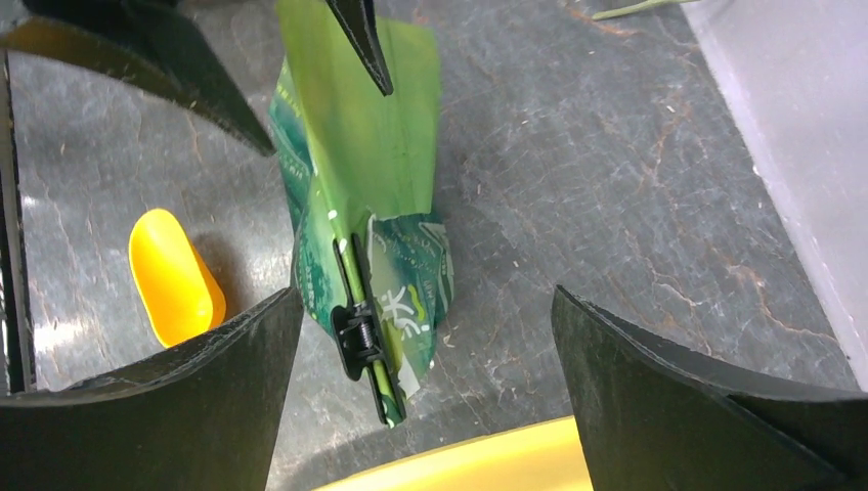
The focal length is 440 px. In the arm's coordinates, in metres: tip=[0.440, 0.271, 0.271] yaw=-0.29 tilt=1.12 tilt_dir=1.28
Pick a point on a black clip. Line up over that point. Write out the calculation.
Black clip: at (359, 337)
Spot straight below the gripper: (427, 322)
Gap right in the picture: about -0.032 m
Gap up in the picture: about -0.011 m
Picture right, in the arm's axes = (cos(yaw), sin(yaw)) = (cos(-0.29), sin(-0.29)) = (0.958, -0.286)
Picture up, in the arm's axes = (-sin(yaw), cos(yaw)) = (0.286, 0.958)
Move = gap right * picture right + gap up * picture up = -0.032 * (0.958, -0.286) + (-0.011) * (0.286, 0.958) = (-0.034, -0.001) m
Goal = tip + move = (0.440, 0.271) + (-0.034, -0.001) = (0.406, 0.270) m
Distance to move = sqrt((-0.034)^2 + (-0.001)^2) = 0.034 m
Lined up before moving (within 0.02 m)? 0.034 >= 0.02, so no
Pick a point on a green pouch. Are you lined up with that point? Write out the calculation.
Green pouch: at (353, 135)
Spot straight below the gripper: (427, 322)
Gap right in the picture: about -0.039 m
Gap up in the picture: about 0.097 m
Picture right, in the arm's axes = (cos(yaw), sin(yaw)) = (cos(-0.29), sin(-0.29)) = (0.958, -0.286)
Picture up, in the arm's axes = (-sin(yaw), cos(yaw)) = (0.286, 0.958)
Move = gap right * picture right + gap up * picture up = -0.039 * (0.958, -0.286) + 0.097 * (0.286, 0.958) = (-0.010, 0.104) m
Goal = tip + move = (0.440, 0.271) + (-0.010, 0.104) = (0.430, 0.375) m
Distance to move = sqrt((-0.010)^2 + 0.104^2) = 0.104 m
Lined up (within 0.02 m)? 0.104 >= 0.02, so no
